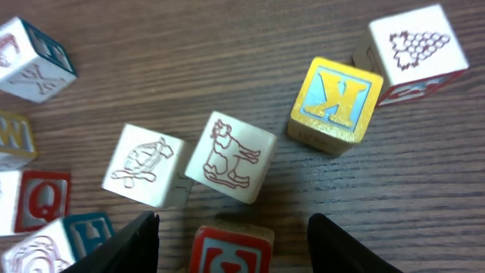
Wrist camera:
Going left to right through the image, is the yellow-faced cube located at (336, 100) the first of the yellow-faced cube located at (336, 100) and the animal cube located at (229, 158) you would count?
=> No
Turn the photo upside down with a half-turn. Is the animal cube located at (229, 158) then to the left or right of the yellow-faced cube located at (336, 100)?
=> Right
